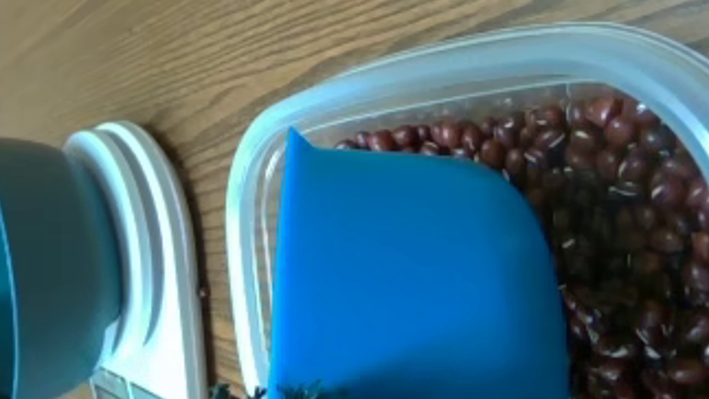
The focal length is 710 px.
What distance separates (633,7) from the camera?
7.77 inches

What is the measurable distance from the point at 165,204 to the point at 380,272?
0.285 m

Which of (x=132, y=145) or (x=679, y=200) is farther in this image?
(x=132, y=145)

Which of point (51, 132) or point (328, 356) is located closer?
point (328, 356)

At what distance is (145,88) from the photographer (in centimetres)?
43.0

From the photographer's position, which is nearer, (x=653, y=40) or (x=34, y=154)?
(x=653, y=40)

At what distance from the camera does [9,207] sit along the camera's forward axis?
332mm

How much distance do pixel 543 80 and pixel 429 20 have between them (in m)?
0.115

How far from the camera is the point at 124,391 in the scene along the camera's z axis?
449 millimetres

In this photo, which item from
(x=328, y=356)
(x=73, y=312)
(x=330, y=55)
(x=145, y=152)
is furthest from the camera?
(x=145, y=152)

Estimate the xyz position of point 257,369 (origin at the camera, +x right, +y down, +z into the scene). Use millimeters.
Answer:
(-31, 54, 227)

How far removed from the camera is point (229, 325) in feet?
1.241

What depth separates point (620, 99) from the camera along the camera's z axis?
15.7 cm

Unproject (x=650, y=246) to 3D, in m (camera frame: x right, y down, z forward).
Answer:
(0.063, 0.010, 0.159)

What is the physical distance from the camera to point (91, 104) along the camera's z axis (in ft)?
1.637

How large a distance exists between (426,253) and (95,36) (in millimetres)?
428

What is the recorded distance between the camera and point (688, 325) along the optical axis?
0.503ft

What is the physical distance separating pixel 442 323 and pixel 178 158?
31.6 centimetres

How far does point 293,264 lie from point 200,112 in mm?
284

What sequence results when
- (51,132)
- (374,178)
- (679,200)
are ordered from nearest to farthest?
(374,178) < (679,200) < (51,132)

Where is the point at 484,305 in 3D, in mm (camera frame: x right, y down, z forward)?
(21, 17, 118)

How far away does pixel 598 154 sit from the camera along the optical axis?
16.6cm
